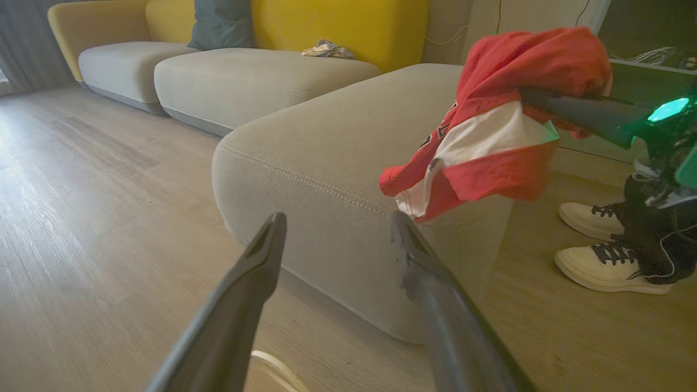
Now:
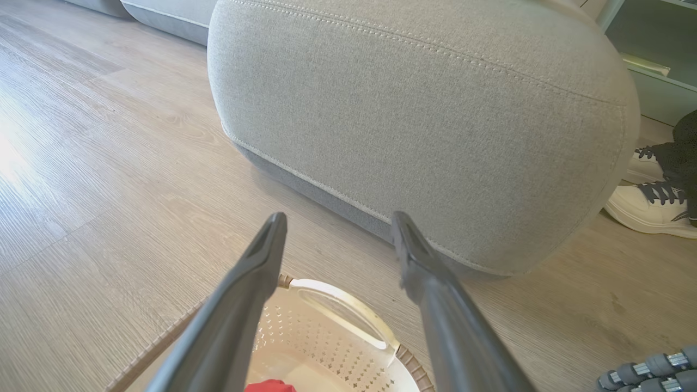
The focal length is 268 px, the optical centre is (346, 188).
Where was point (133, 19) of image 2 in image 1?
[170, 117]
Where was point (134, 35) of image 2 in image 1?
[170, 131]
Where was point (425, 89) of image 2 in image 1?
[333, 217]
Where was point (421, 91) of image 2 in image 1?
[331, 219]
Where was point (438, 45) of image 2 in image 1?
[338, 191]
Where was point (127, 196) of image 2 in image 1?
[154, 276]
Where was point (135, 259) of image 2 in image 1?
[156, 329]
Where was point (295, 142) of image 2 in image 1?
hidden
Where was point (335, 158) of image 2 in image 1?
[293, 253]
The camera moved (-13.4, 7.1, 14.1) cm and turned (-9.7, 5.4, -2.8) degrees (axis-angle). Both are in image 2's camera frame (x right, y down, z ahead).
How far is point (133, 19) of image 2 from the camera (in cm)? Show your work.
Same point in image 1: (170, 117)
Lens distortion: too large to triangulate
Depth by eye ≈ 119.4 cm
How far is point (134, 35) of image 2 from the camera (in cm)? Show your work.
Same point in image 1: (170, 131)
Lens distortion: too large to triangulate
Depth by eye ≈ 106.8 cm
